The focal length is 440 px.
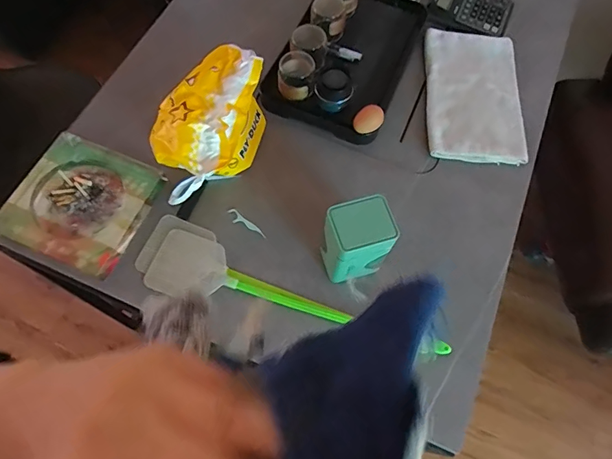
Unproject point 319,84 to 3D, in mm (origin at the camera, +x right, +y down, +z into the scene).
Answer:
(25, -267, 815)

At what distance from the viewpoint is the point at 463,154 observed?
819mm

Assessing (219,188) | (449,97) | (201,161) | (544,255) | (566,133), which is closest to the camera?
(201,161)

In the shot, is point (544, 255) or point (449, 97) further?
point (544, 255)

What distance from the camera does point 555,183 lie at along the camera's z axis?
141.4cm

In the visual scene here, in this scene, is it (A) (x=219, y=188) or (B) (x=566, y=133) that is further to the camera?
(B) (x=566, y=133)

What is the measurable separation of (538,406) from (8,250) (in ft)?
5.152

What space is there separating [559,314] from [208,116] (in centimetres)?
141.4

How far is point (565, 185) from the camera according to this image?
4.605ft

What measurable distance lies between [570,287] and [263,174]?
932mm

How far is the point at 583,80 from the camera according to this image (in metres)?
1.322

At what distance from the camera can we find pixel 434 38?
0.940m

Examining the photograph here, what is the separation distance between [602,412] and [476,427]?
1.453 ft

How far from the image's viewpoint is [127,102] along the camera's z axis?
858mm

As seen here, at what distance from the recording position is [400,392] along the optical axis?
0.150m

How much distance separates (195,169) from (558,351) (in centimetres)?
140.8

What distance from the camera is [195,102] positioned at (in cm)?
69.7

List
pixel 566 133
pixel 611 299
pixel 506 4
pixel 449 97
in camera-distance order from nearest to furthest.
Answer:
1. pixel 449 97
2. pixel 506 4
3. pixel 611 299
4. pixel 566 133

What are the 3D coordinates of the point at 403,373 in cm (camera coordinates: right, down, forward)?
(3.4, 5.0, 15.4)

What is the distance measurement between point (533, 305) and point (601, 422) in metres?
0.432

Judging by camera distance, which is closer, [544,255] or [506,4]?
[506,4]

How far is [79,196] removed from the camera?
0.754 metres

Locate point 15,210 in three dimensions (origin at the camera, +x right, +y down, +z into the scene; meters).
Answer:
(-0.478, -0.032, 0.730)
